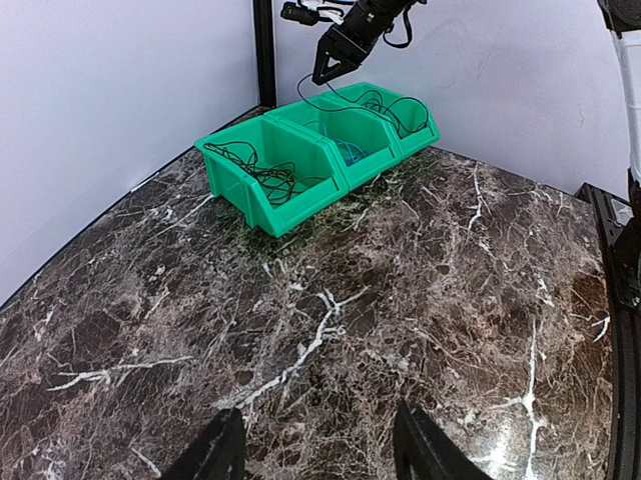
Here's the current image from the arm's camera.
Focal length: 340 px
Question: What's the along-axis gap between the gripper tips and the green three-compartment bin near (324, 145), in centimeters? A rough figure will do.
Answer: 37

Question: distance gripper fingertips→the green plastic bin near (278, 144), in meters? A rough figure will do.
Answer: 0.44

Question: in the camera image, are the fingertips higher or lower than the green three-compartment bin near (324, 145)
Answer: Lower.

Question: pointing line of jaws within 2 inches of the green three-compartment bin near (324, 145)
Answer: Yes.

